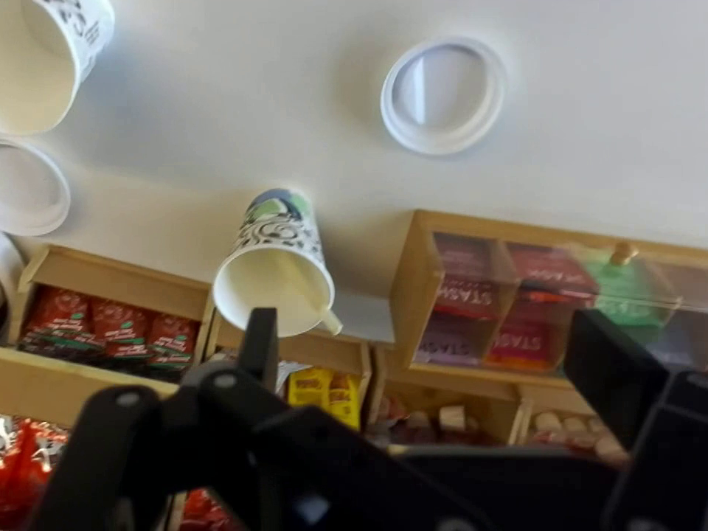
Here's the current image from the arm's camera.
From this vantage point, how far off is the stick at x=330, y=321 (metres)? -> About 0.395 metres.
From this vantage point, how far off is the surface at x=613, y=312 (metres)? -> About 0.459 metres.
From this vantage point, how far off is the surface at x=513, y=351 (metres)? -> About 0.491 metres.
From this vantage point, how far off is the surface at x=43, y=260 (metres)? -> About 0.471 metres.
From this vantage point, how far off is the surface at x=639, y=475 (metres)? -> About 0.083 metres.
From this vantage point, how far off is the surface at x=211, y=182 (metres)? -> About 0.459 metres.
